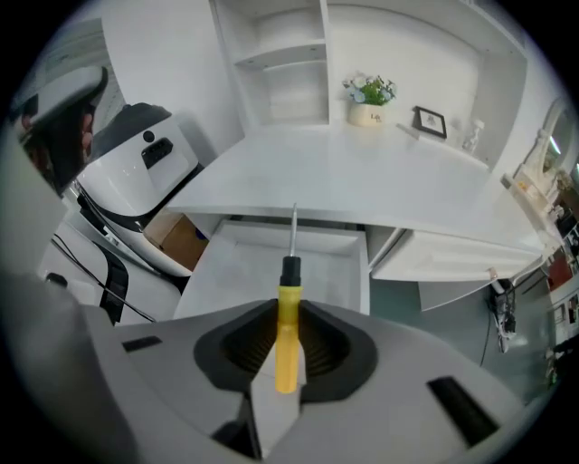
- Which is the more distant of point (259, 272) and point (238, 334)?
A) point (259, 272) B) point (238, 334)
- A
- Which lies at the greater depth: point (288, 192) or point (280, 344)?
A) point (288, 192) B) point (280, 344)
- A
- If you measured from the camera, would point (282, 341) or point (376, 199) be closer?
A) point (282, 341) B) point (376, 199)
- A
- depth from camera for point (184, 240)
A) 712 mm B) 338 mm
- B
- what's the real distance point (288, 192) to point (280, 344)
A) 164 mm B) 359 mm C) 784 mm D) 1713 mm
- A
